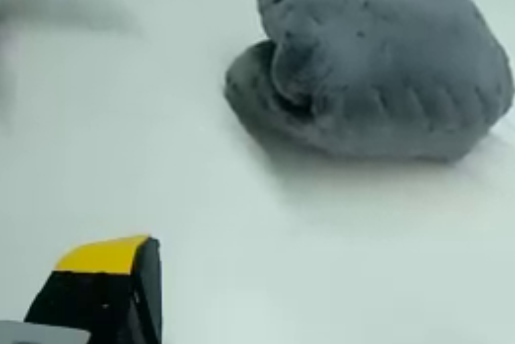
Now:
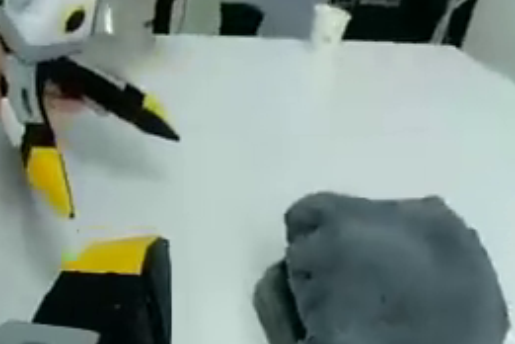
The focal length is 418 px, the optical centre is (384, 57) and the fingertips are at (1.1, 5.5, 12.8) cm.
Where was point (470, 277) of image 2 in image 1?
[467, 19]
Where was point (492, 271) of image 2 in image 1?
[488, 28]
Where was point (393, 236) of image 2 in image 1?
out of view
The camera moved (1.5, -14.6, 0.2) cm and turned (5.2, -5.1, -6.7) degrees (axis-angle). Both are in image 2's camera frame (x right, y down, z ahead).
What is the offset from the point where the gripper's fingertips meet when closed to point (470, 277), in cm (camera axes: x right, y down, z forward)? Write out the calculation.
In image 1: (467, 19)
Lens distortion: too large to triangulate
Depth by eye ~ 24.8 cm
Right of the camera ~ 5.8 cm
Down from the camera ~ 14.7 cm
Offset = (right, down, depth) - fingertips = (5.8, 14.7, 24.8) - (1.1, 5.5, 12.8) = (4.7, 9.2, 12.0) cm
Is that point where the fingertips would close? no
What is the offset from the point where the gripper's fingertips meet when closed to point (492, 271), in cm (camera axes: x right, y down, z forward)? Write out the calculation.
In image 1: (488, 28)
Lens distortion: too large to triangulate
Depth by eye ~ 26.9 cm
Right of the camera ~ 7.9 cm
Down from the camera ~ 15.6 cm
Offset = (right, down, depth) - fingertips = (7.9, 15.6, 26.9) - (1.1, 5.5, 12.8) = (6.8, 10.1, 14.1) cm
Is that point where the fingertips would close? no
